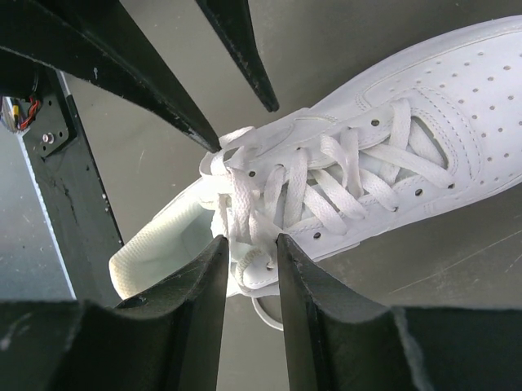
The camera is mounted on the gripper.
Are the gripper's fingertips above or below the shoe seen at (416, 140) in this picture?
Below.
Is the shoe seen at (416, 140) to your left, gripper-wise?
No.
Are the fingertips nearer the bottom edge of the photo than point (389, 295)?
No.
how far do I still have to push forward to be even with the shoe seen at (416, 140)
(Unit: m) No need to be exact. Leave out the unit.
0.04
